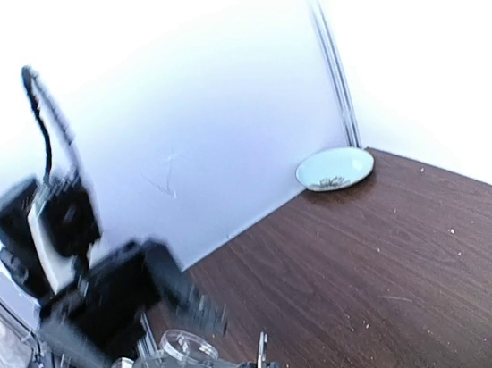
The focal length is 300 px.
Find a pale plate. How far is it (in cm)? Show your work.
Location: (335, 169)
Edge pixels: (296, 176), (373, 161)
Apparent span = √((373 - 296)² + (176 - 161)²) = 78 px
True span ≈ 19.6 cm
Depth = focal length × true span / apparent span = 300 × 19.6 / 78 = 75.4 cm
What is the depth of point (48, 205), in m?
0.138
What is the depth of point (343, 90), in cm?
74.6
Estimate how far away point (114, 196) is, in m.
0.589
